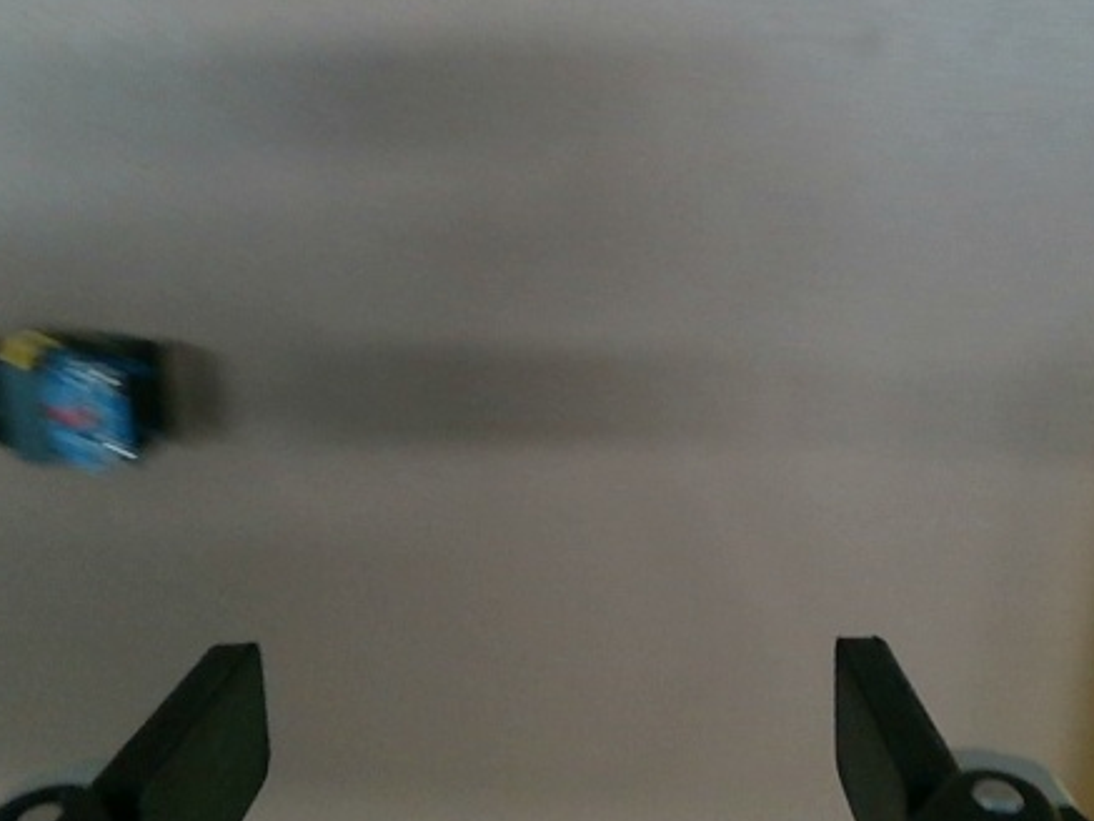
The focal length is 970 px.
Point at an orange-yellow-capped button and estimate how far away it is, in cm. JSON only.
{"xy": [11, 396], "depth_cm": 29.6}
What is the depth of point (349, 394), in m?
0.316
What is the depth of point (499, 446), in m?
0.316
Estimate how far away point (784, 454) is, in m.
0.308
